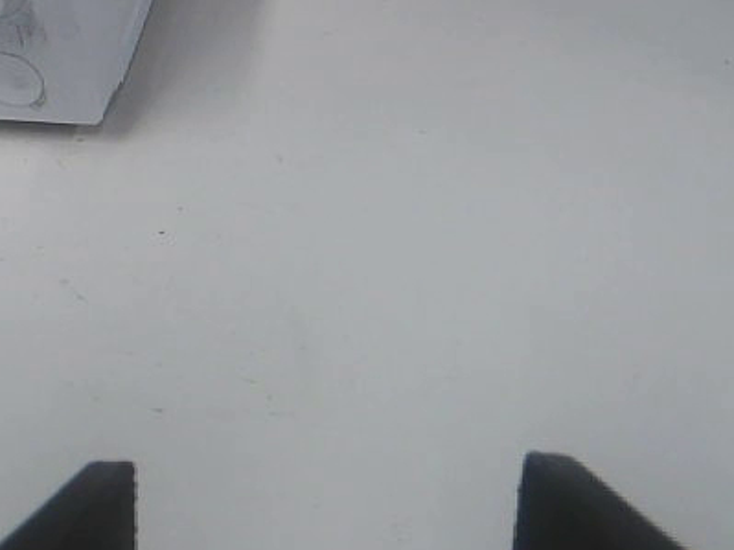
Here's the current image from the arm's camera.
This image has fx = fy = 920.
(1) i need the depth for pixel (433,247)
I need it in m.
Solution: Approximately 0.49 meters.
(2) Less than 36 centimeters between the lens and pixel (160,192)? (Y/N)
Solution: N.
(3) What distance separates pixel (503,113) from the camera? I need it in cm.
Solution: The depth is 57 centimeters.
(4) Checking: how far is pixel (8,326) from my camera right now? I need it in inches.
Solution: Maybe 17 inches.
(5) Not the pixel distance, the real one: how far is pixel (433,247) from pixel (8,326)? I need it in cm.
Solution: Close to 22 centimeters.
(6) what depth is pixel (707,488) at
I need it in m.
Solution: About 0.40 meters.
